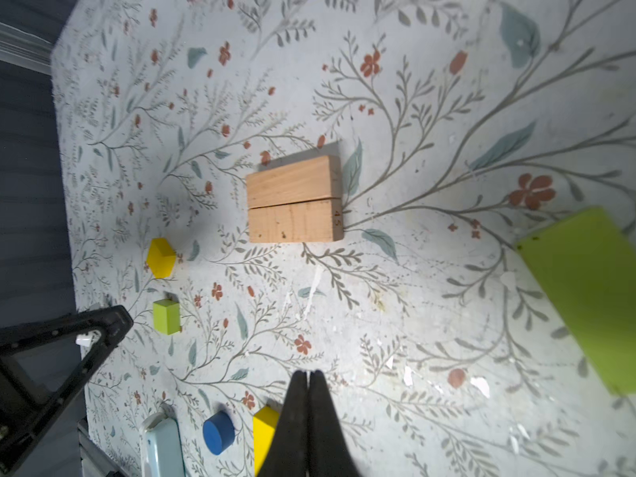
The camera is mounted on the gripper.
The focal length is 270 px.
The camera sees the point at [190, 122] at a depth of 26.2 centimetres.
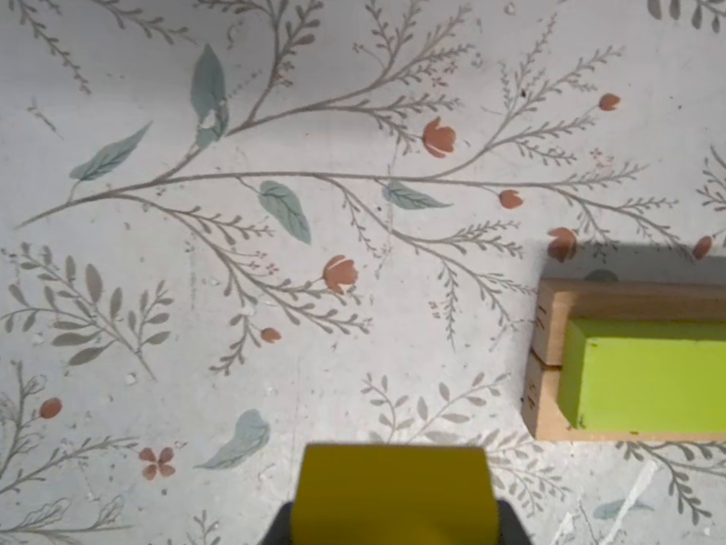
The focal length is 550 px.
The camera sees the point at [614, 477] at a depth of 21.6 centimetres.
